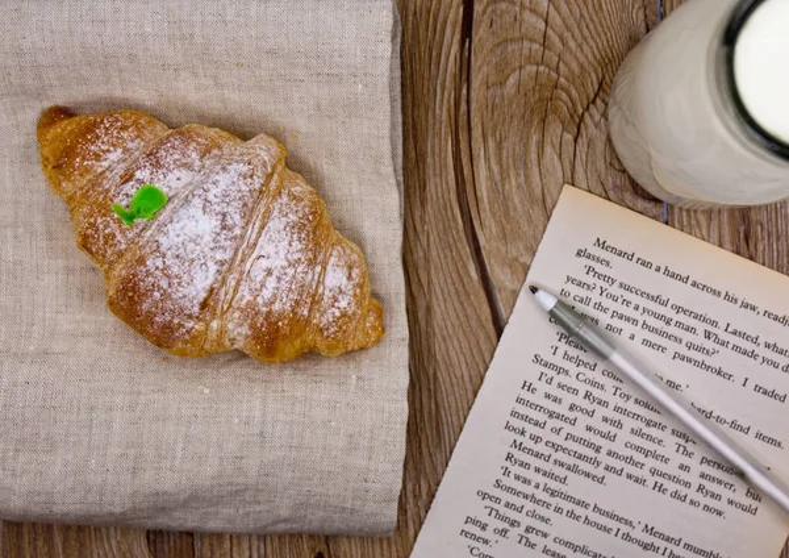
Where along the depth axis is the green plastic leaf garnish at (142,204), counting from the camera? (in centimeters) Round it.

32 centimeters

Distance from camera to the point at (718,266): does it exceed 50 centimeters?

no

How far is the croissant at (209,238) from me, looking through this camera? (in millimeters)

320 millimeters

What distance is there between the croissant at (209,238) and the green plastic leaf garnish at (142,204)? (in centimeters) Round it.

2 centimeters

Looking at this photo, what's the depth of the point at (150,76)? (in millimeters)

339 millimeters

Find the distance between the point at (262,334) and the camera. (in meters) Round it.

0.32 meters

